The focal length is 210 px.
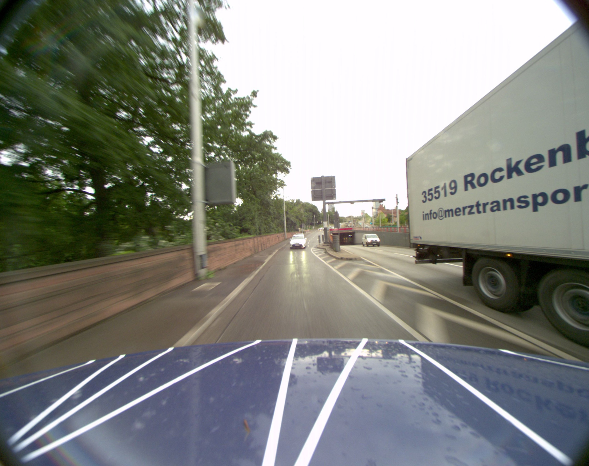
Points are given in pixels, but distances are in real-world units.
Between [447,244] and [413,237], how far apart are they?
175 centimetres

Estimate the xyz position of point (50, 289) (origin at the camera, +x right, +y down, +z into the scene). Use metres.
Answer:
(-3.49, 0.76, 2.95)

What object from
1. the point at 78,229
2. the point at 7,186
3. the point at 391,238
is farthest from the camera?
the point at 391,238

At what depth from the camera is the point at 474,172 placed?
4088mm

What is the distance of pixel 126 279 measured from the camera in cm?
425

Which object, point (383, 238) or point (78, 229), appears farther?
point (383, 238)

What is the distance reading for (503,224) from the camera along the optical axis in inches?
139

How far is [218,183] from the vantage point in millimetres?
7319

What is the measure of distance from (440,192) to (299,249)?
60.1ft

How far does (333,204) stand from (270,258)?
13478 millimetres

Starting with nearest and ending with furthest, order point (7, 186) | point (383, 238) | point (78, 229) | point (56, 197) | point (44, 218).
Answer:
point (7, 186)
point (44, 218)
point (78, 229)
point (56, 197)
point (383, 238)

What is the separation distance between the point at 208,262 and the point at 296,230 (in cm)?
6272

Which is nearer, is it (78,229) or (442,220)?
(442,220)

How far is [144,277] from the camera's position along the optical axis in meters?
4.73

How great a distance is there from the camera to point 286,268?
34.3 ft

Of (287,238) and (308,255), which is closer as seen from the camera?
(308,255)

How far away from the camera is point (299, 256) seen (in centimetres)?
1580

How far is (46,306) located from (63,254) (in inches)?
1000

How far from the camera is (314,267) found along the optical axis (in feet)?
34.2

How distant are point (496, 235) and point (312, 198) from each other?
22.7m

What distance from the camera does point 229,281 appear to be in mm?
7320

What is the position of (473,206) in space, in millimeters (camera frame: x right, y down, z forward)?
(3581, -580, 4161)

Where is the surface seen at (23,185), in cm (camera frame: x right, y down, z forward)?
(-872, -160, 663)
